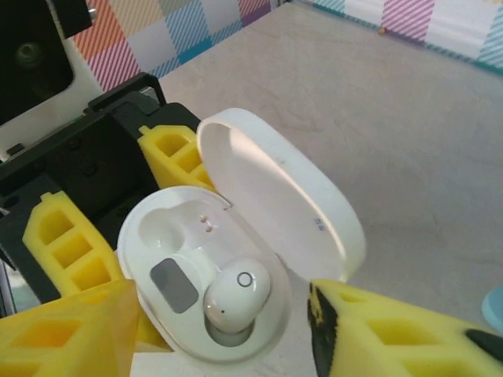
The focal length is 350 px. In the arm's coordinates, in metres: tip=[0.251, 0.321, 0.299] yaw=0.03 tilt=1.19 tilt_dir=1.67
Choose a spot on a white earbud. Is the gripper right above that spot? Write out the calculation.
White earbud: pixel (236, 297)
Going straight down, the gripper lands at: (223, 297)
Gap right in the picture ≈ 0.003 m
Gap up in the picture ≈ 0.000 m
Picture right, in the arm's axes = (cos(yaw), sin(yaw)) = (cos(0.03), sin(0.03)) = (1.000, 0.030)
Picture up, in the arm's axes = (-sin(yaw), cos(yaw)) = (-0.030, 1.000)
Move = gap right · picture right + gap up · picture up = 0.003 · (1.000, 0.030) + 0.000 · (-0.030, 1.000) = (0.003, 0.000) m
Goal = tip + move = (0.251, 0.321) + (0.003, 0.000) = (0.254, 0.321) m
Distance to move = √(0.003² + 0.000²) = 0.003 m
Lined up (within 0.02 m)? 0.003 < 0.02, so yes
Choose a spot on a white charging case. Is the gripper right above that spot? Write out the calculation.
White charging case: pixel (279, 210)
Going straight down, the gripper lands at: (223, 297)
Gap right in the picture ≈ 0.018 m
Gap up in the picture ≈ 0.024 m
Picture right, in the arm's axes = (cos(yaw), sin(yaw)) = (cos(0.03), sin(0.03)) = (1.000, 0.030)
Picture up, in the arm's axes = (-sin(yaw), cos(yaw)) = (-0.030, 1.000)
Move = gap right · picture right + gap up · picture up = 0.018 · (1.000, 0.030) + 0.024 · (-0.030, 1.000) = (0.017, 0.025) m
Goal = tip + move = (0.251, 0.321) + (0.017, 0.025) = (0.268, 0.346) m
Distance to move = √(0.017² + 0.025²) = 0.030 m
Lined up (within 0.02 m)? 0.030 ≥ 0.02, so no
